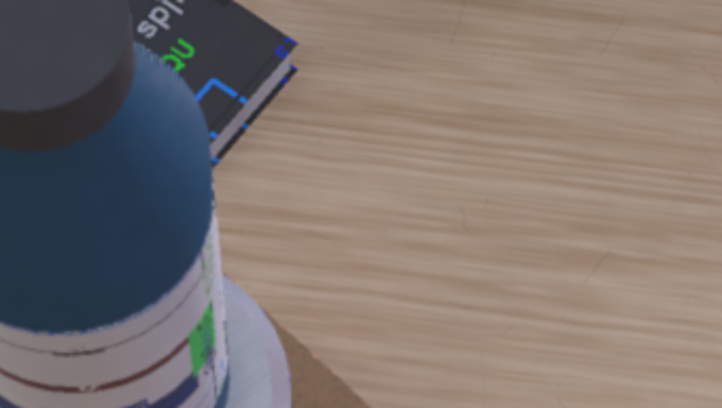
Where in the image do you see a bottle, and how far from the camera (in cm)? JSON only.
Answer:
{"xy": [69, 219], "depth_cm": 35.1}

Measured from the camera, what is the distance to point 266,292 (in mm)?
686

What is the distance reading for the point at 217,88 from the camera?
69.6 cm

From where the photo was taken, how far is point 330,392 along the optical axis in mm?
596

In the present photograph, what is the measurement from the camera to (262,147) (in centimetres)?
70.8
